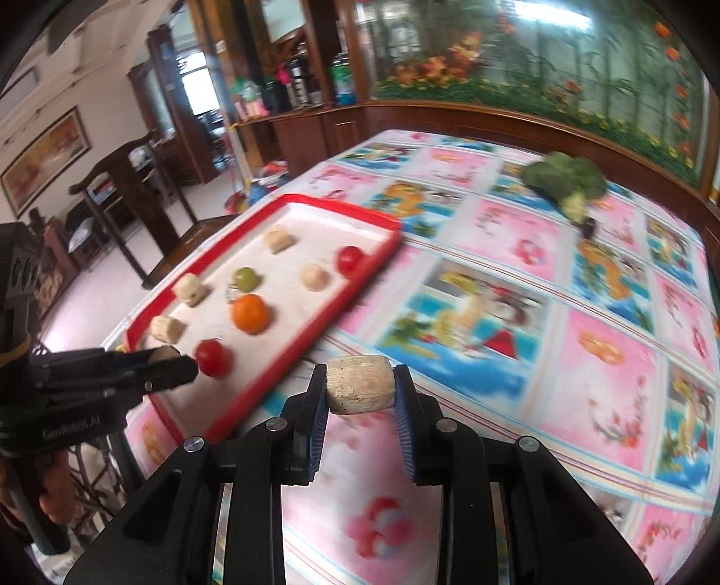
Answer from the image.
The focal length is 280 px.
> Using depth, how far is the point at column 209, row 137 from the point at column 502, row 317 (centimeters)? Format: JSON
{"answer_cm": 412.5}
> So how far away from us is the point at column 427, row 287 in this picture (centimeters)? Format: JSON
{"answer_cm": 25.2}
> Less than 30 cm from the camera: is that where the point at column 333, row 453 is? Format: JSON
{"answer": true}
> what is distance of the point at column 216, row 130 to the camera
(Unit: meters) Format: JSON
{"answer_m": 3.017}
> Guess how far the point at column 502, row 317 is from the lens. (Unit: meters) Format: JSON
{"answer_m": 0.216}
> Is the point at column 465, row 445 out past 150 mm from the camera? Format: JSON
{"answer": false}
